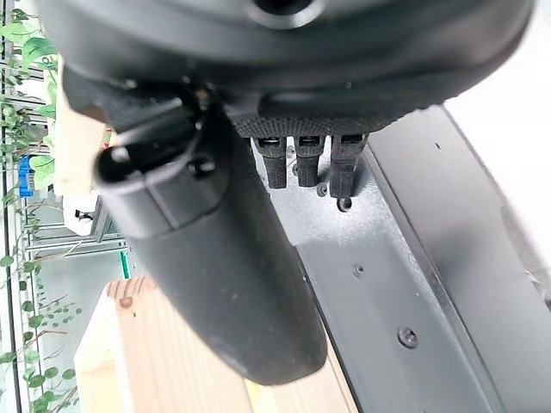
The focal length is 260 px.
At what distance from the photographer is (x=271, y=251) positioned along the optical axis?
0.07 metres

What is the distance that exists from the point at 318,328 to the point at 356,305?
0.09 m

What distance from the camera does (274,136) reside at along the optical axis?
0.08m

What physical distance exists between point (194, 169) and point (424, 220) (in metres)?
0.13

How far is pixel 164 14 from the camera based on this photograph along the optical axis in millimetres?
39

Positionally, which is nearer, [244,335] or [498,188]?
[244,335]

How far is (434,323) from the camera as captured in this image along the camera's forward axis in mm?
134

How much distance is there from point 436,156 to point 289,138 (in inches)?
3.65

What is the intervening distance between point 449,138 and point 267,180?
104 mm

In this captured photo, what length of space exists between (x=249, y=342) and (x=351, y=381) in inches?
5.17

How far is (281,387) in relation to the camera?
146mm

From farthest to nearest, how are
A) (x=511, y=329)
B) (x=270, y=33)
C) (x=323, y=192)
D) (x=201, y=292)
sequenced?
1. (x=323, y=192)
2. (x=511, y=329)
3. (x=201, y=292)
4. (x=270, y=33)

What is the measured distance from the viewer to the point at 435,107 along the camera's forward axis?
138mm

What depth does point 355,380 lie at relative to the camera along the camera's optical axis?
164 mm

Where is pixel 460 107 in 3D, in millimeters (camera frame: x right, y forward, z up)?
(94, 132, 55)

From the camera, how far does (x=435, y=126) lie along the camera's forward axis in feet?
0.46

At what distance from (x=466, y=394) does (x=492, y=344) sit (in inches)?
1.13

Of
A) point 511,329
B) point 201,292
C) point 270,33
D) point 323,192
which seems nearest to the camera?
point 270,33

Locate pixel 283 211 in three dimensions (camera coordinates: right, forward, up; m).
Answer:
(0.007, 0.193, 0.003)

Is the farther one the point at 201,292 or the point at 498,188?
the point at 498,188

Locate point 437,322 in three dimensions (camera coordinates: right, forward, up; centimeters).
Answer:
(8.4, 13.3, -5.5)

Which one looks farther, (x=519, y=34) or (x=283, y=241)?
(x=283, y=241)

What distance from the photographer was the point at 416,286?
0.456 ft
